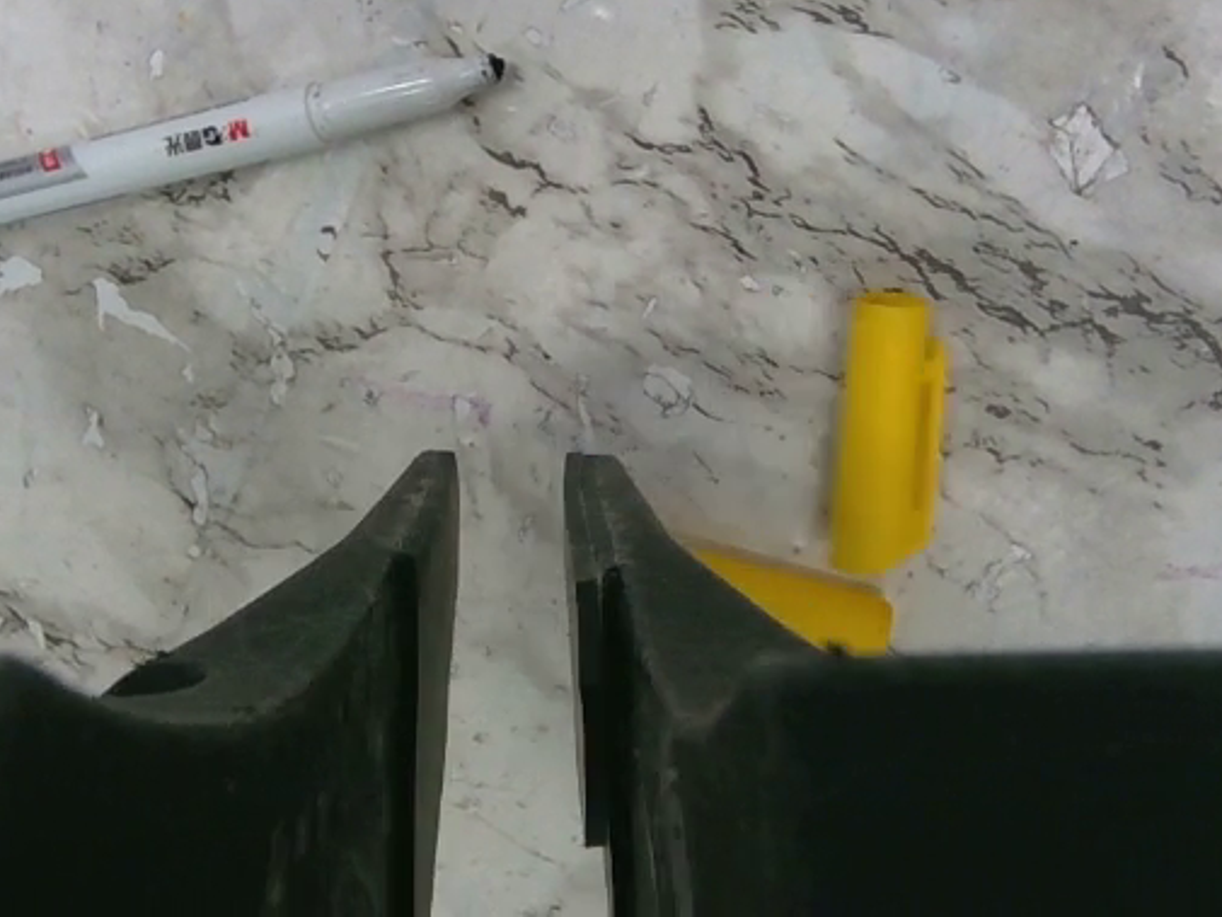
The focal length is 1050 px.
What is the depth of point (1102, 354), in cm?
15.0
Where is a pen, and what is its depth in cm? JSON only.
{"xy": [281, 124], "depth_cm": 16.1}
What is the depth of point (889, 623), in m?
0.16
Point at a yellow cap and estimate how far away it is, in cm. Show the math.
Location: (886, 443)
Edges: (837, 430), (938, 439)
Size in pixels = √((938 - 837)² + (439 - 430)²) = 101 px
Physical size ≈ 1.5 cm
Distance = focal length · physical size / size in pixels = 1050 · 1.5 / 101 = 15.6 cm
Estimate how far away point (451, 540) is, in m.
0.12
